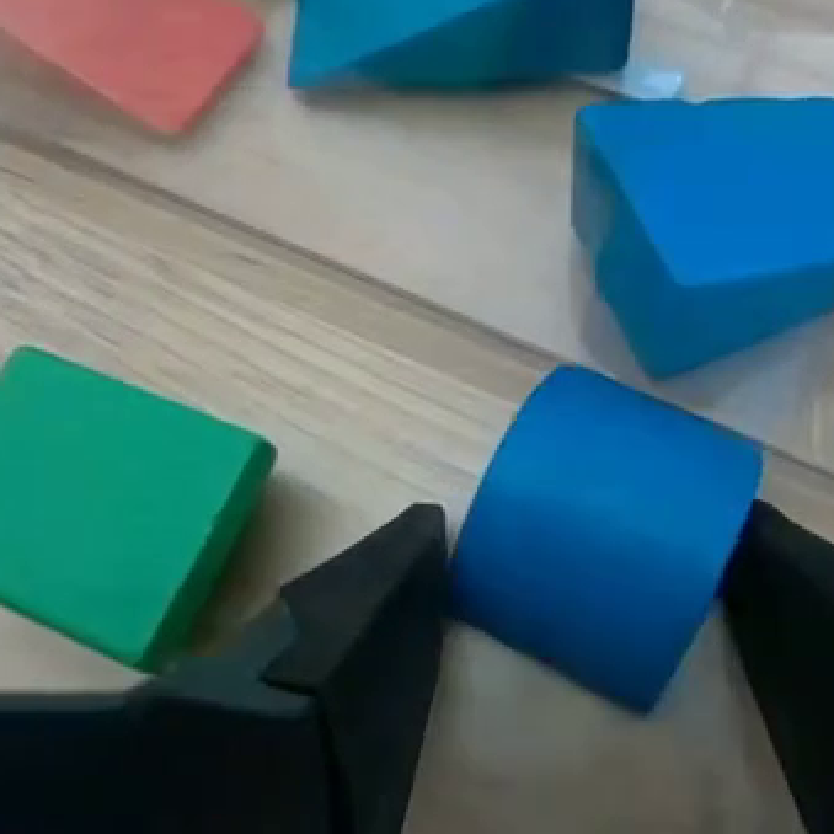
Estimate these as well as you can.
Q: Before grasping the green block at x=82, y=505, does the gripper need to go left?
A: Yes
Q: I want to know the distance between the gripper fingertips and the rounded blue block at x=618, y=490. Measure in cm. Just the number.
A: 1.6
